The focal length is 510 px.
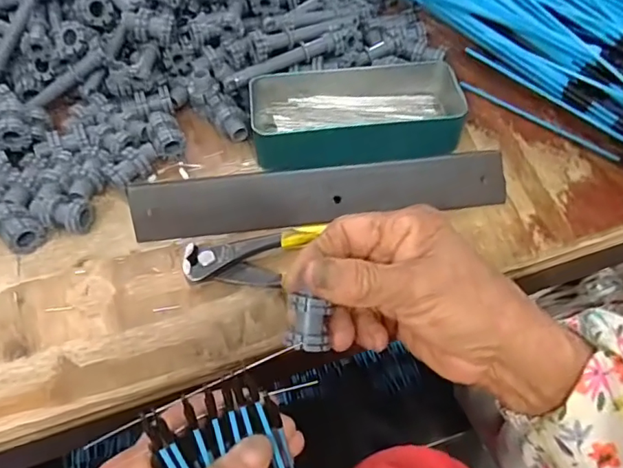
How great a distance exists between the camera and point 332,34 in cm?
39.0

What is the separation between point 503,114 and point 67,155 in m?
0.330

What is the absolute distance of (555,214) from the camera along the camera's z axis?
1.137 feet

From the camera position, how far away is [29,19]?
0.405 metres

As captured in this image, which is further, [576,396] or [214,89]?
[214,89]

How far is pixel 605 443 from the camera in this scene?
0.743 feet

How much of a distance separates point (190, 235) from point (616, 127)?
30.8cm

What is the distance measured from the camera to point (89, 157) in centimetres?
36.0

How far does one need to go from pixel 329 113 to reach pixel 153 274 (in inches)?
7.13

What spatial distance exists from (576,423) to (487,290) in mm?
71

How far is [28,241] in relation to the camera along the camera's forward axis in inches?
13.12

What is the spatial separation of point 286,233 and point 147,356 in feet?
0.365

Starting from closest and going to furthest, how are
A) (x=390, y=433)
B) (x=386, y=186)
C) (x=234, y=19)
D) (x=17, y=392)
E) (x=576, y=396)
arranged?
(x=576, y=396)
(x=17, y=392)
(x=386, y=186)
(x=234, y=19)
(x=390, y=433)

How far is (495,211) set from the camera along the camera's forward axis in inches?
13.75

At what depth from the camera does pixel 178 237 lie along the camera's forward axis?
344mm

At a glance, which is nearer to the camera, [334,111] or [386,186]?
[386,186]

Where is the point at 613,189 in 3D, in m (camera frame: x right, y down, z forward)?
(0.214, -0.031, 0.359)

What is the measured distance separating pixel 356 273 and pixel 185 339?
0.119 meters

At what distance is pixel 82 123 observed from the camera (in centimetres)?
38.0

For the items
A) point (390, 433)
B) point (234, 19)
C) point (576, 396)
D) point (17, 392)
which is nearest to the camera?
point (576, 396)

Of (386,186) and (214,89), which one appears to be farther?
(214,89)

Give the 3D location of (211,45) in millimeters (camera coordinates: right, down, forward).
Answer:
(-78, -147, 396)

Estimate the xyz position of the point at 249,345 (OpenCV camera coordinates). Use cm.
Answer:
(-3.6, 6.5, 29.6)
